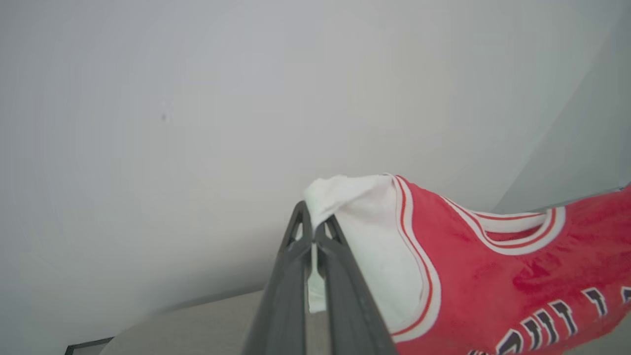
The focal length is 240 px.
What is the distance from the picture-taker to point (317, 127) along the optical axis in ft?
1.185

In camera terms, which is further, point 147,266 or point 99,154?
point 147,266

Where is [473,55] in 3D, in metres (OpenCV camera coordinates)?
(0.229, -0.165, 0.346)

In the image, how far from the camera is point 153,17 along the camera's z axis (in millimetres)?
242

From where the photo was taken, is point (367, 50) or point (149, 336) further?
point (149, 336)

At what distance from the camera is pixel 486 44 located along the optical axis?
340 millimetres

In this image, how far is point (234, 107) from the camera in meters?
0.317

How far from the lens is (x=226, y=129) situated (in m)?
0.334

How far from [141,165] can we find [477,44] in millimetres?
508

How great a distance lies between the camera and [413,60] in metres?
0.331

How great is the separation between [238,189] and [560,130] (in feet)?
2.180

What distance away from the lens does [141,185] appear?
1.186ft

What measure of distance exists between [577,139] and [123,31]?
857mm

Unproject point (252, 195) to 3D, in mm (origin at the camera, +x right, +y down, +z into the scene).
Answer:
(-106, 44, 416)

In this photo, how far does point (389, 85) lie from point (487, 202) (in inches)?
17.43

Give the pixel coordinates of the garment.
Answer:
(483, 276)

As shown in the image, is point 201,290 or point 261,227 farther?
point 201,290

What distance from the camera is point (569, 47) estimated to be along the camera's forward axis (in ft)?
1.230
